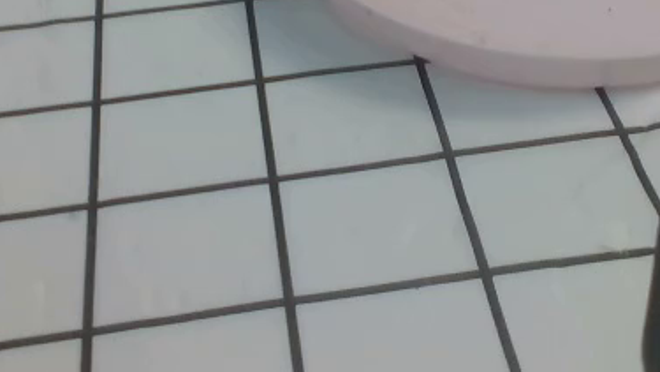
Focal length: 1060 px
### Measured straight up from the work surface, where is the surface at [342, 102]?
0.0 cm

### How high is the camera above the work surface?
21.1 cm

